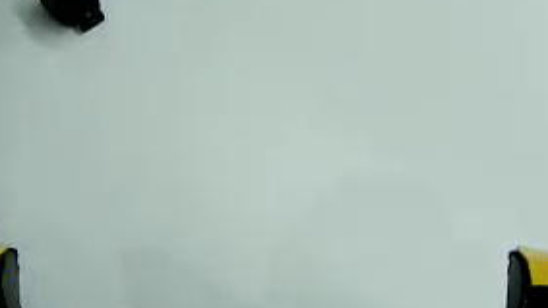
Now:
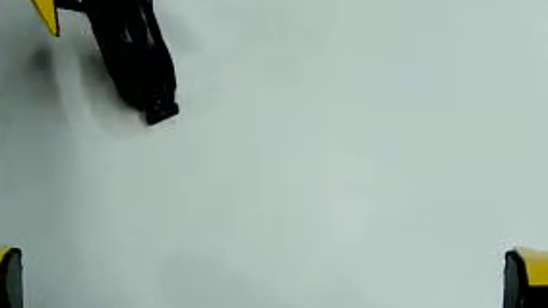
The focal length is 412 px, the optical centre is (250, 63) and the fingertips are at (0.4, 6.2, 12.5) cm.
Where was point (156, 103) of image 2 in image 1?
[87, 15]
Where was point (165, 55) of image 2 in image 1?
out of view
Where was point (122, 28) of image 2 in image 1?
out of view
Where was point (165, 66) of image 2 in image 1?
out of view
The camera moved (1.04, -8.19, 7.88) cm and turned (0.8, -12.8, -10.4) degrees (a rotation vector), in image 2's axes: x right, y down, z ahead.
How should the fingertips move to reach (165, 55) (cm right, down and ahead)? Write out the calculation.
In image 1: out of view, so can't triangulate
Depth by eye ≈ 28.1 cm
Right of the camera = (x - centre x) · depth / focal length = (165 - 250) · 28.1 / 412 = -5.8 cm
Down from the camera = (y - centre y) · depth / focal length = (55 - 63) · 28.1 / 412 = -0.5 cm
From the fingertips = (right, down, depth) - fingertips = (-5.8, -0.5, 28.1) - (0.4, 6.2, 12.5) = (-6.2, -6.7, 15.6) cm
If I closed now, would that point be between the fingertips? no
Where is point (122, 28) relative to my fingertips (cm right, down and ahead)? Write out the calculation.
In image 1: out of view, so can't triangulate
Depth by eye ≈ 26.6 cm
Right of the camera ≈ -8.6 cm
Down from the camera ≈ -2.4 cm
From the fingertips = (right, down, depth) - fingertips = (-8.6, -2.4, 26.6) - (0.4, 6.2, 12.5) = (-9.0, -8.6, 14.1) cm
If I closed now, would that point be between the fingertips? no
